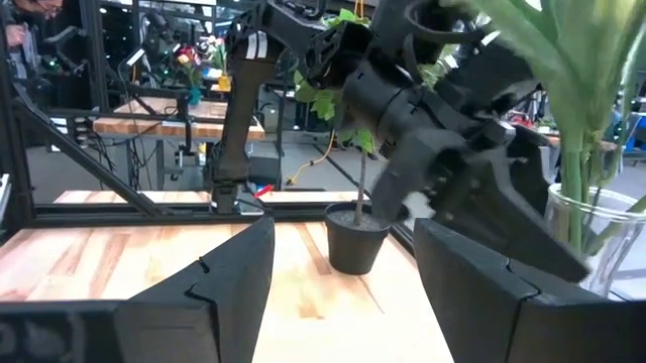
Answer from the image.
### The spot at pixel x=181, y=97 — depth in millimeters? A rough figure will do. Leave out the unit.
1775

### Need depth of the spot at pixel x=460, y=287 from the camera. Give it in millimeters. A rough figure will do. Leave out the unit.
79

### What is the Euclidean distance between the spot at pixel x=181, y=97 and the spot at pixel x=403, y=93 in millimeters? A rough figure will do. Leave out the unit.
1783

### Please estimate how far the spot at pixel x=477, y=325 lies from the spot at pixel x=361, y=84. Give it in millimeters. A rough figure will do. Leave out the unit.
215

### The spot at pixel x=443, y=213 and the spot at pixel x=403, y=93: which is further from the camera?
spot at pixel x=403, y=93

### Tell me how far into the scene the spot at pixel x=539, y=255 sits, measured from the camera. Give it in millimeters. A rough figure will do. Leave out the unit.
170

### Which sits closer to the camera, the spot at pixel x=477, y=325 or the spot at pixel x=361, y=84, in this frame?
spot at pixel x=477, y=325

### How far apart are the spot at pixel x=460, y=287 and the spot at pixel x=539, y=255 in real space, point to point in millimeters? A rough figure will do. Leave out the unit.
122

